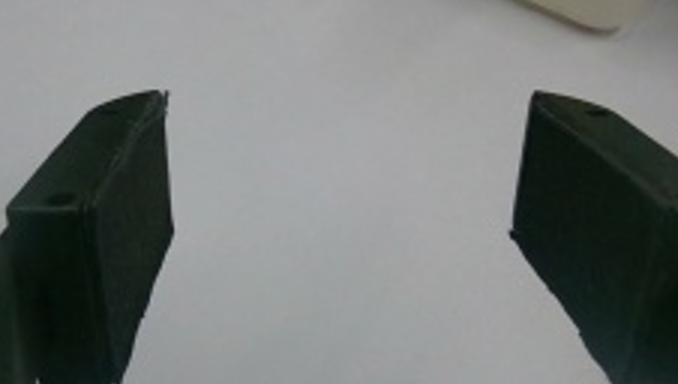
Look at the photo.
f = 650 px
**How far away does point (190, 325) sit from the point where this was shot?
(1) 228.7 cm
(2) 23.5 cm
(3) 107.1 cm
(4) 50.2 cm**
(2) 23.5 cm

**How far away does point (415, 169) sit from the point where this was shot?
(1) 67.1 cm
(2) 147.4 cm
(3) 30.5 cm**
(3) 30.5 cm

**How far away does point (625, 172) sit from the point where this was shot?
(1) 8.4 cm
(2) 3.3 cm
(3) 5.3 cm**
(1) 8.4 cm

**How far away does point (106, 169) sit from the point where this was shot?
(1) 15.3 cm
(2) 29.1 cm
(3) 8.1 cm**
(3) 8.1 cm

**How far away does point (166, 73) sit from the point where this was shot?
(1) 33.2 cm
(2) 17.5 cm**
(1) 33.2 cm

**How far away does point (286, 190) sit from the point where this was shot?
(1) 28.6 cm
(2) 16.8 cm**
(1) 28.6 cm

